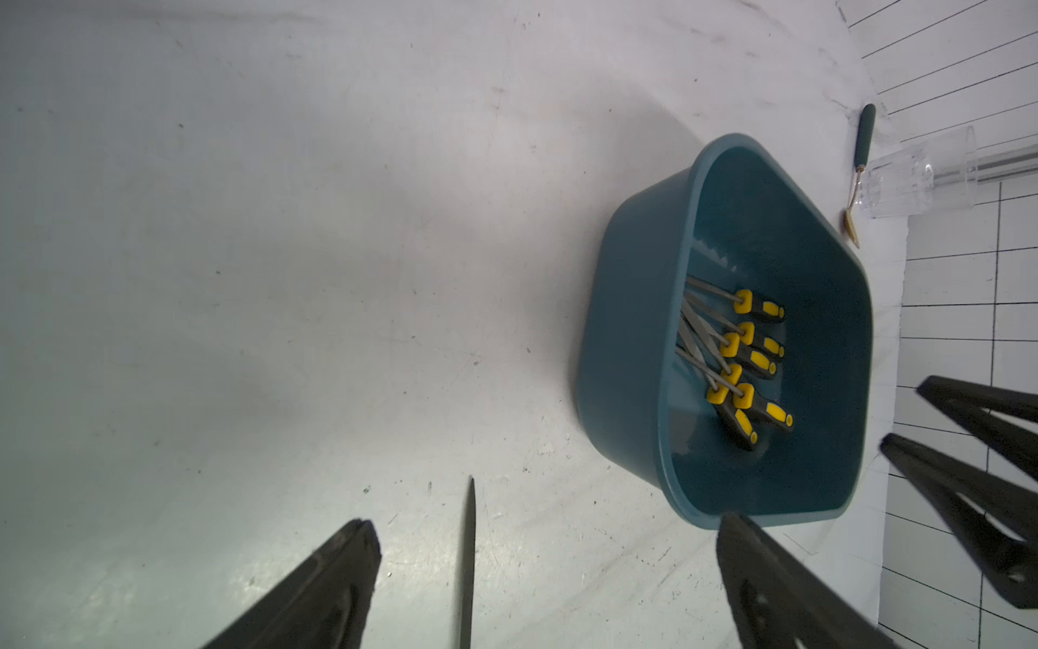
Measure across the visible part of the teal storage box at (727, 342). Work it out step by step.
True size ≈ 16.0 cm
Endpoints: (706, 527), (752, 139)
Size in the image = √((752 - 706)² + (527 - 139)²) = 391 px
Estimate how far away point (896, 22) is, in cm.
42.8
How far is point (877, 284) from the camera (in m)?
0.525
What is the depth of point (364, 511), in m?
0.137
